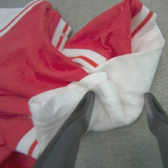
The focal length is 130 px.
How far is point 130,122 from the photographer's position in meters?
0.09

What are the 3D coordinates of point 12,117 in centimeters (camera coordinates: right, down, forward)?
(-6.3, 3.0, 13.2)

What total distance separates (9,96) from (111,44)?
0.347 feet

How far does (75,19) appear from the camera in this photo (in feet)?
0.53

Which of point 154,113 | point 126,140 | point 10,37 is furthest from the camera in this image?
point 10,37

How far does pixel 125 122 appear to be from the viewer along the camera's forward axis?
9.4 cm

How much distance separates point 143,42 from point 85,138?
9.5 centimetres

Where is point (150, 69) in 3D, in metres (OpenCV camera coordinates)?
(0.051, -0.011, 0.091)

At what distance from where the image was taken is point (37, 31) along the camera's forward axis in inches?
5.76

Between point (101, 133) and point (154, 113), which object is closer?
point (154, 113)

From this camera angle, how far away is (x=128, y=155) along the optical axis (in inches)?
3.66

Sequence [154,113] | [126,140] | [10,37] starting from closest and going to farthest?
1. [154,113]
2. [126,140]
3. [10,37]

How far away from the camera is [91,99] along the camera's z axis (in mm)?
96

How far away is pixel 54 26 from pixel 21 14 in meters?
0.06

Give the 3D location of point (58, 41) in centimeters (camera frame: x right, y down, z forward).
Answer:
(-2.6, -4.5, 14.4)

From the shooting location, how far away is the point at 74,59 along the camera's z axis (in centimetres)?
12.2

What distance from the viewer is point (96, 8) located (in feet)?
0.50

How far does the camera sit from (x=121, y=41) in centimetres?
9.7

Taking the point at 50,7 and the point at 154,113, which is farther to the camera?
the point at 50,7

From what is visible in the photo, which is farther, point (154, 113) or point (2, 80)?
point (2, 80)

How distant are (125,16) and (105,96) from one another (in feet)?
0.21

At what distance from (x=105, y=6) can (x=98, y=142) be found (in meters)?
0.14

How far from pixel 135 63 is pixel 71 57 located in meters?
0.06
